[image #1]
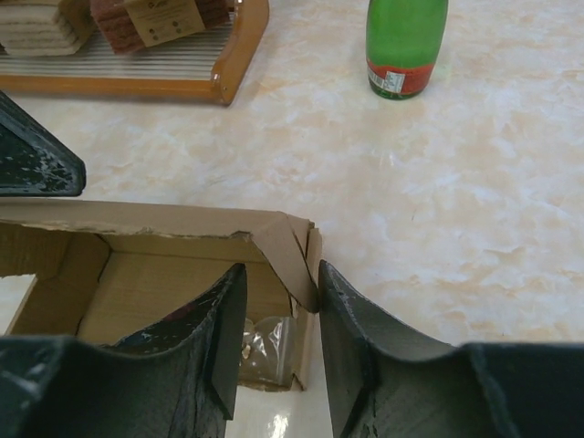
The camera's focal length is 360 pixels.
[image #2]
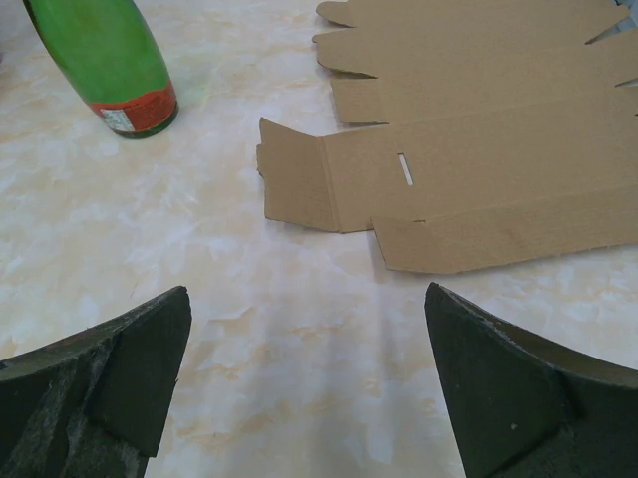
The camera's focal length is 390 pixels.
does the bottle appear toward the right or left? Left
